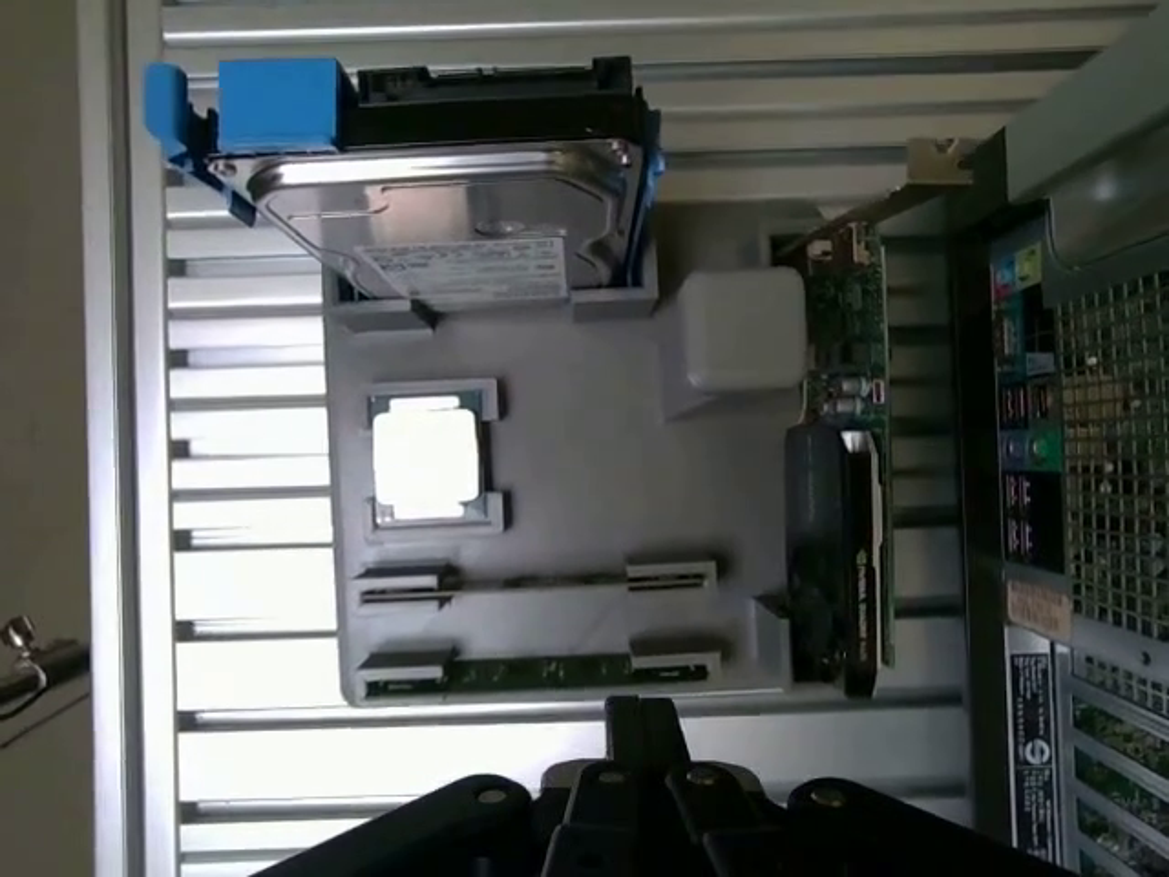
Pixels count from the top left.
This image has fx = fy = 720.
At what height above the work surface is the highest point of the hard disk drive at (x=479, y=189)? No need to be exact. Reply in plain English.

It reaches 17 centimeters.

